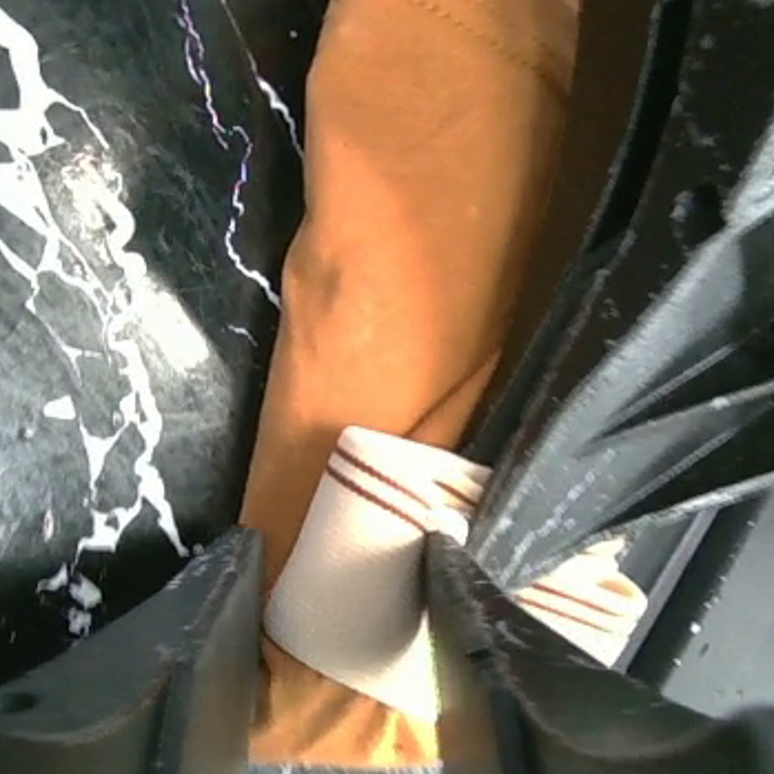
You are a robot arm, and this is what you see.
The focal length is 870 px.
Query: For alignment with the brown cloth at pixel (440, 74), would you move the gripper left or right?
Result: right
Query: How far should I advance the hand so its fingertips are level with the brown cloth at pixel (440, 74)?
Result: about 6.9 cm
